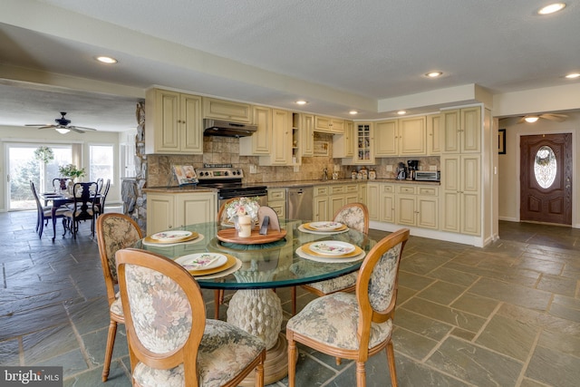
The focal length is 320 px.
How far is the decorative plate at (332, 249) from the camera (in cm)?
174.7
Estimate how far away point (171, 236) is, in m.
2.02
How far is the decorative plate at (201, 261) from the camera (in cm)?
149.5
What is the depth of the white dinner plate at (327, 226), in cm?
235.2
